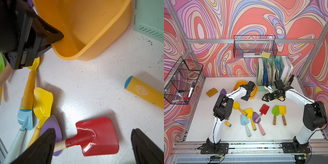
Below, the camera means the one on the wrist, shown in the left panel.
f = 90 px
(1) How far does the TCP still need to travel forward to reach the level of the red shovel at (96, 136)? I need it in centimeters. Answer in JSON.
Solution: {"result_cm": 6.3}
